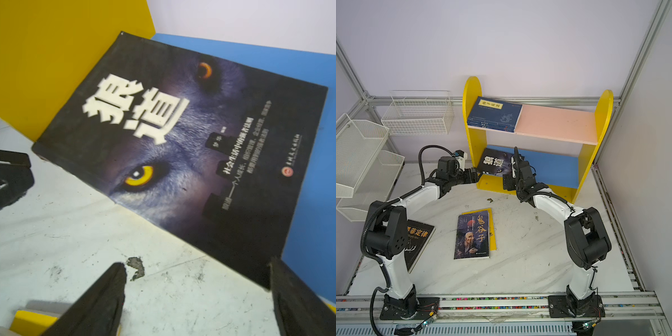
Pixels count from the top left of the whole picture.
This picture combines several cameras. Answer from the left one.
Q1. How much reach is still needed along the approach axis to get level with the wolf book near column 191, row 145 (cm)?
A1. Still 7.4 cm.

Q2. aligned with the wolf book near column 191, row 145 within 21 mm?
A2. no

